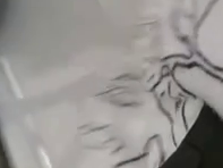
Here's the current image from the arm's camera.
Question: The spot at pixel column 16, row 23 is it farther from camera than the spot at pixel column 102, row 35?
Answer: yep

Question: Tell me the distance from the viewpoint to the spot at pixel column 43, row 103. Reply in plain English.
Answer: I'd say 380 millimeters.

Question: Find the distance between the spot at pixel column 14, row 90 and the camera. Reply in plain English.
Answer: It's about 424 millimeters away.

Question: What distance separates the spot at pixel column 102, row 35 from the spot at pixel column 3, row 156? Reply in plain English.
Answer: approx 190 millimeters

